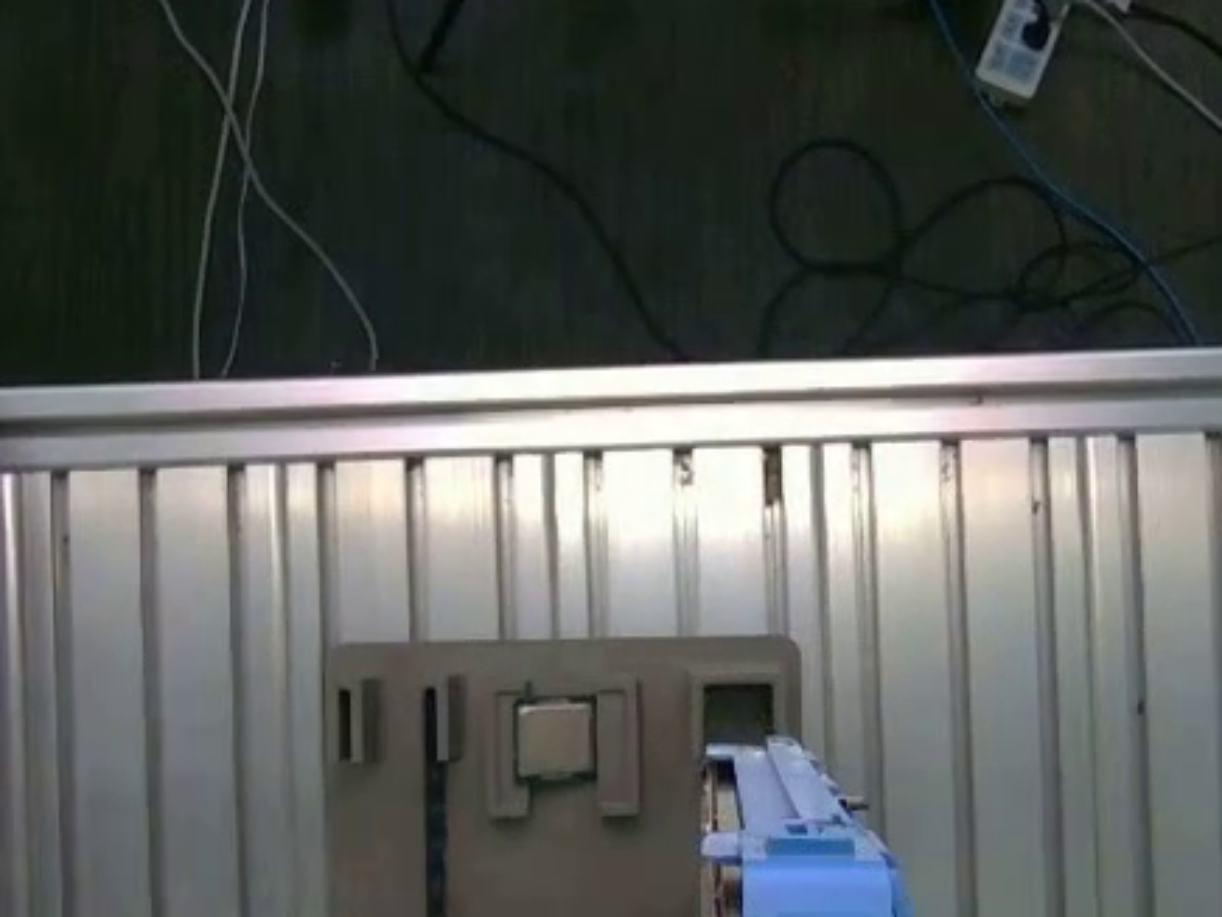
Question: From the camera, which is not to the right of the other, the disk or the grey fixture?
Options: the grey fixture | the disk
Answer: the grey fixture

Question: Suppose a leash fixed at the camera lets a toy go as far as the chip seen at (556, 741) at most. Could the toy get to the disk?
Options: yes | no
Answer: yes

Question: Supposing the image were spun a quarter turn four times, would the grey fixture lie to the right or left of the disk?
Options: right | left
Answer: left

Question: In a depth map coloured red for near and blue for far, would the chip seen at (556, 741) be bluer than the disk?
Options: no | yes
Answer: yes

